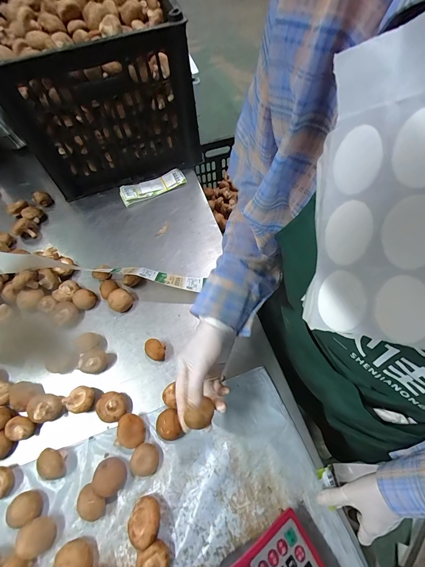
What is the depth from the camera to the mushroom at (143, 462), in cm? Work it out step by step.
Edge pixels: (145, 442), (145, 477)
Real size parallel to the image plane ≈ 5.2 cm
Apparent size = 477 - 442 = 35 px
Focal length ≈ 280 px
Distance from the camera = focal length × real size / apparent size = 280 × 5.2 / 35 = 41.6 cm
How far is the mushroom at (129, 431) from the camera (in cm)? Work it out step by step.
Edge pixels: (131, 413), (131, 449)
Real size parallel to the image plane ≈ 5.8 cm
Apparent size = 449 - 413 = 36 px
Distance from the camera = focal length × real size / apparent size = 280 × 5.8 / 36 = 45.1 cm
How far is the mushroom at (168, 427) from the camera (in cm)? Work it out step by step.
Edge pixels: (164, 409), (175, 440)
Real size parallel to the image plane ≈ 5.2 cm
Apparent size = √((175 - 164)² + (440 - 409)²) = 33 px
Distance from the camera = focal length × real size / apparent size = 280 × 5.2 / 33 = 44.1 cm
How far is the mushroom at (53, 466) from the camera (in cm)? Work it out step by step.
Edge pixels: (50, 448), (50, 480)
Real size parallel to the image plane ≈ 5.0 cm
Apparent size = 480 - 448 = 32 px
Distance from the camera = focal length × real size / apparent size = 280 × 5.0 / 32 = 43.8 cm
